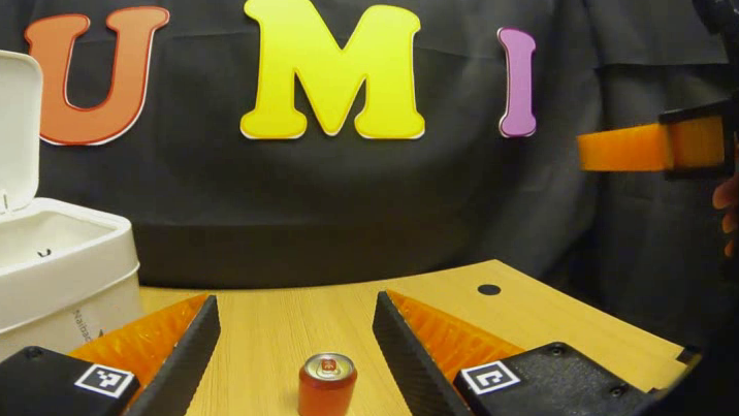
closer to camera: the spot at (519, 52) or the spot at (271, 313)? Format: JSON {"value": "spot at (271, 313)"}
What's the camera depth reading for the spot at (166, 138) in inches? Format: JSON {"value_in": 17.7}
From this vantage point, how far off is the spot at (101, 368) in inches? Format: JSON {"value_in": 2.4}
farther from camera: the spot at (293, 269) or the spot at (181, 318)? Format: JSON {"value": "spot at (293, 269)"}
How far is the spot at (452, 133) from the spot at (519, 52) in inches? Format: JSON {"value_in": 12.2}
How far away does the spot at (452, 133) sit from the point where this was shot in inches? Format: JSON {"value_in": 24.6}
